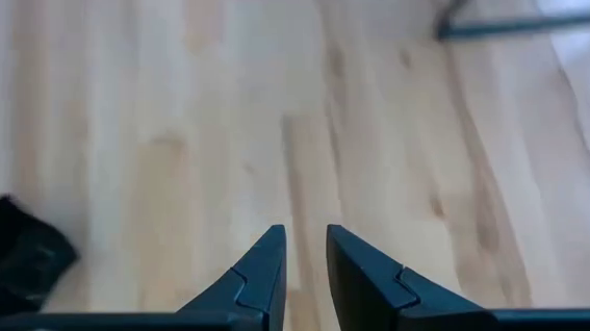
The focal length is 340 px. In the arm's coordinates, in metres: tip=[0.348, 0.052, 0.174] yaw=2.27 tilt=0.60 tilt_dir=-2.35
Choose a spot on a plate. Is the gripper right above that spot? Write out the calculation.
Plate: at (7, 272)
Spot straight below the gripper: (308, 256)
Offset right in the image ≈ -0.252 m
Offset up in the image ≈ -0.014 m
Image right, in the arm's axes = (cos(yaw), sin(yaw)) = (cos(2.27), sin(2.27)) = (-0.644, 0.765)
Image up, in the arm's axes = (-sin(yaw), cos(yaw)) = (-0.765, -0.644)
Move = offset right · image right + offset up · image up = -0.252 · (-0.644, 0.765) + (-0.014) · (-0.765, -0.644) = (0.173, -0.184) m
Target = tip + move = (0.348, 0.052) + (0.173, -0.184) = (0.521, -0.132) m
Distance to move = √(0.173² + (-0.184)²) = 0.253 m
Lined up (within 0.02 m)? 0.253 ≥ 0.02, so no
